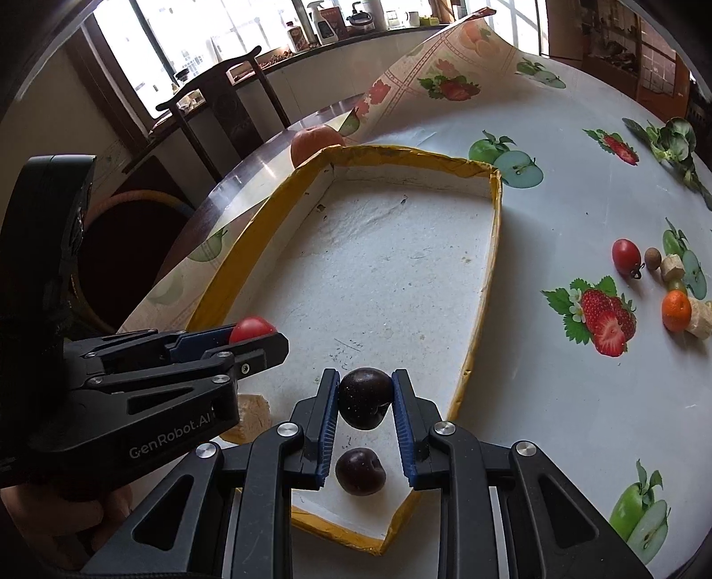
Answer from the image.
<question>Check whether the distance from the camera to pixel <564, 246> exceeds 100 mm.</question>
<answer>Yes.</answer>
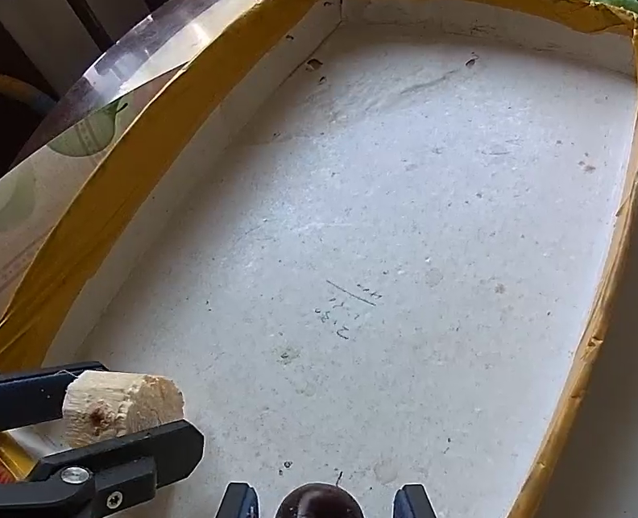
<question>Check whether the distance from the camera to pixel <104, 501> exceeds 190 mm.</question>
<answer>No.</answer>
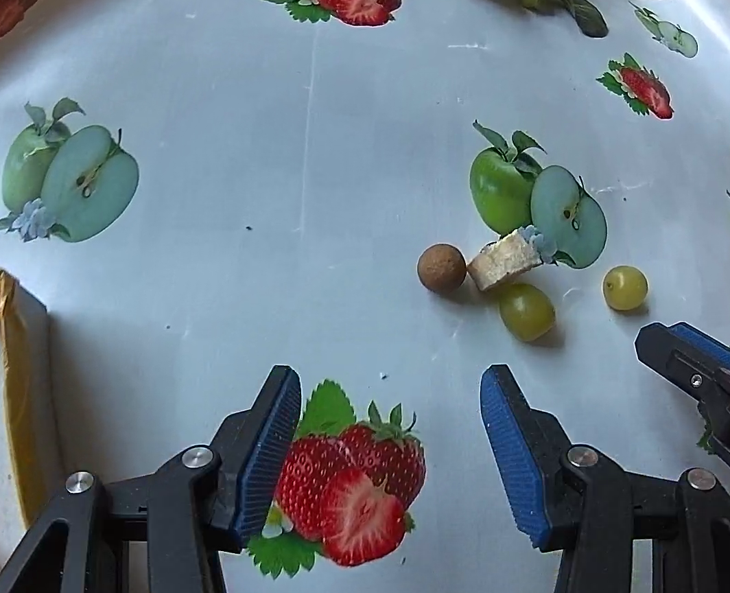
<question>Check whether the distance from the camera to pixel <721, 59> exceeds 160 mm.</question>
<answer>Yes.</answer>
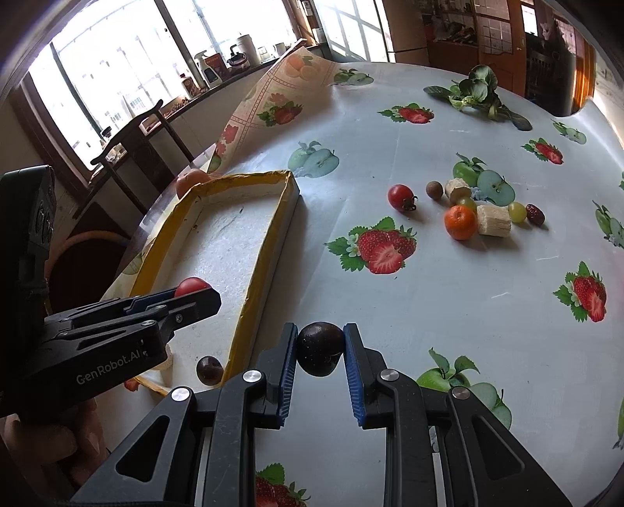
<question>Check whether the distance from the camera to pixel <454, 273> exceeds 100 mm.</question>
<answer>Yes.</answer>
